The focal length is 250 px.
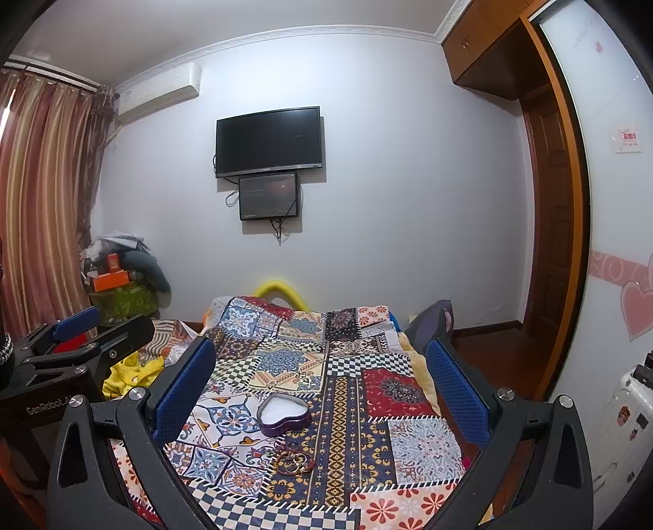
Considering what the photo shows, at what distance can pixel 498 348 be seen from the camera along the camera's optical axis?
1533 millimetres

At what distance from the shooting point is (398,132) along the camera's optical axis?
150.1 centimetres

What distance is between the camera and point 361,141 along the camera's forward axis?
60.31 inches

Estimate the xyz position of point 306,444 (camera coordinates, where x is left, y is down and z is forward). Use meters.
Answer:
(0.020, 0.298, 0.356)

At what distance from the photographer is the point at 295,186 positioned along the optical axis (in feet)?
5.08

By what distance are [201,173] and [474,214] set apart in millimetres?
2038

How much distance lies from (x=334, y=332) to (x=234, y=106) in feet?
5.57

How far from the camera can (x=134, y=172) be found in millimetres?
1634

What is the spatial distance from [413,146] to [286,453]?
1802mm

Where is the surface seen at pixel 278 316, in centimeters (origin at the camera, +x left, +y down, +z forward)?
(16.2, 19.1, 101.9)

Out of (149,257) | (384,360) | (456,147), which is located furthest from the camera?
(149,257)

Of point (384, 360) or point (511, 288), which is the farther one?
point (511, 288)

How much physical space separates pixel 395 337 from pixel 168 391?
894mm

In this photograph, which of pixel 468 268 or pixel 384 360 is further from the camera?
pixel 468 268

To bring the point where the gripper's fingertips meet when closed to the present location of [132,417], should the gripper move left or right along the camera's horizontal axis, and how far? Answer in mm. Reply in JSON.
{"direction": "left", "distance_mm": 59}

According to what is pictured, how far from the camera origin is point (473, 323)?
175.1cm

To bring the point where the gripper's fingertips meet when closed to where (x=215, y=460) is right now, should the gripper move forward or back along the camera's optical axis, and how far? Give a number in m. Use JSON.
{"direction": "forward", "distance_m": 0.155}

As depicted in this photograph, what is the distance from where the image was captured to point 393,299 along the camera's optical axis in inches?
68.15

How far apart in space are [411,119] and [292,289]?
149.5 centimetres

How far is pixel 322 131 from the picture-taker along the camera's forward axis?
5.030ft

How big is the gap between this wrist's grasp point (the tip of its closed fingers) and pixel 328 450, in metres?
0.33

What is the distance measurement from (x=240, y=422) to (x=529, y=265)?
2266mm

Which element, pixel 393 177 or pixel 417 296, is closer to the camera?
pixel 393 177

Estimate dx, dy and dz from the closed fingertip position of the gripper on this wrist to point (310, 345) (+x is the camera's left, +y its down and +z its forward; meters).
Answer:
(0.027, 0.222, 0.716)

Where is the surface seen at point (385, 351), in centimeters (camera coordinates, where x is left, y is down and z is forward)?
(-23.0, 27.7, 81.1)

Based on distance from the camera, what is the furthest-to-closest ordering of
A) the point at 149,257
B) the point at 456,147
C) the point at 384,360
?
1. the point at 149,257
2. the point at 456,147
3. the point at 384,360

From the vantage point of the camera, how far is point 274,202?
1572mm
